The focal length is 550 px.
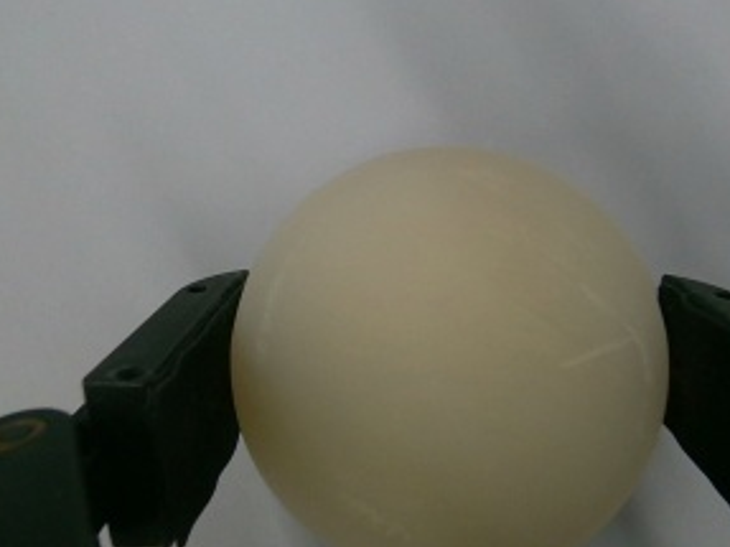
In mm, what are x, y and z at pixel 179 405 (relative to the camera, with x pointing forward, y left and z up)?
(71, 23, -17)

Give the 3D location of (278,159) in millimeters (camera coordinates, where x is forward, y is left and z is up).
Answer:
(114, 18, 24)

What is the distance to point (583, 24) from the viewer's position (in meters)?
0.112

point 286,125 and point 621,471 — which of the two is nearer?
point 621,471

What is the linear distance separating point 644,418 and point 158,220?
0.095m

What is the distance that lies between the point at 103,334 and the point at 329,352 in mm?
63

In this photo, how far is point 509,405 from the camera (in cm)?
7.1

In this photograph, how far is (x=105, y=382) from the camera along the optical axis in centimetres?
6.6

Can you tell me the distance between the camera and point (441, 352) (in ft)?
0.234

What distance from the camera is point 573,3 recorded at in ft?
0.368

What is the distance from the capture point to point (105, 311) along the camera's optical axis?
11.5 cm

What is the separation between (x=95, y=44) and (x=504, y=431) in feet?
0.364

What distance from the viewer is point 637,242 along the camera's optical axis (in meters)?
0.111

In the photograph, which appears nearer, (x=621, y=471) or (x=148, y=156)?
(x=621, y=471)

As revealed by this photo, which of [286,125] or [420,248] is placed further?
[286,125]

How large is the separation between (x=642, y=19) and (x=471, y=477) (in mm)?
100

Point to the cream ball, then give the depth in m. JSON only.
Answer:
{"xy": [448, 365], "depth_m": 0.071}

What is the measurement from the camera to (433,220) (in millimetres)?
74
